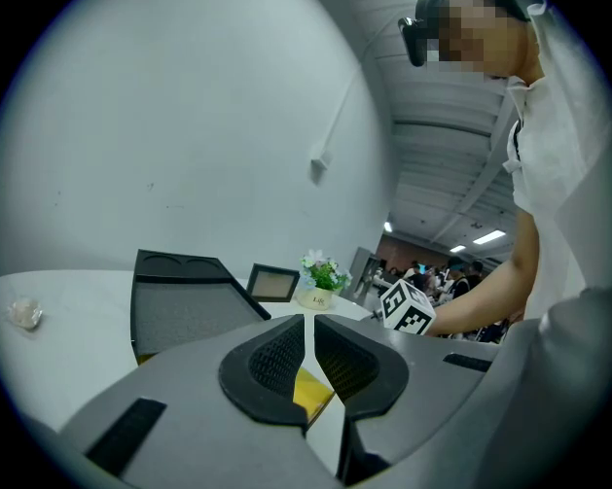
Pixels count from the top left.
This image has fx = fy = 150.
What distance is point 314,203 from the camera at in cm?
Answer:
72.5 cm
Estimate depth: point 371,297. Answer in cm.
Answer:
201.4 cm
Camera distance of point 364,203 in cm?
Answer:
122.1 cm
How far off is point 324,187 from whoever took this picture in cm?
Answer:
73.8 cm
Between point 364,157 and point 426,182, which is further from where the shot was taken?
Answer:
point 426,182
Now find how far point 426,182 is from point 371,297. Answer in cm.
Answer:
222.0 cm
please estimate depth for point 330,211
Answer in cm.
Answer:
85.2 cm
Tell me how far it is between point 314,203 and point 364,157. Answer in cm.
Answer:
64.2 cm
